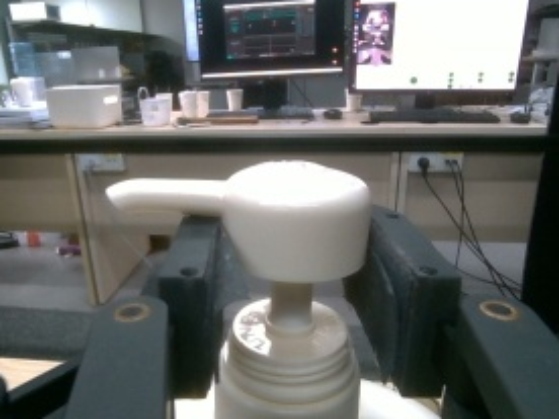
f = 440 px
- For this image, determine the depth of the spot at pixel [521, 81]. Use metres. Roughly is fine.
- Its depth is about 1.70 metres.
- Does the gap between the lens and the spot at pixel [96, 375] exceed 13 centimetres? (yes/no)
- no
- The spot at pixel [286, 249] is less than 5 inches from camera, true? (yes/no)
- yes
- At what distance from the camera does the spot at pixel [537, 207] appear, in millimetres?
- Depth: 1153 millimetres.
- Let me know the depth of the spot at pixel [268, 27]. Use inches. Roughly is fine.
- It's about 68 inches away.
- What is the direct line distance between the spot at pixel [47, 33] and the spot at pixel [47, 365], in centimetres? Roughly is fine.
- It comes to 416 centimetres.
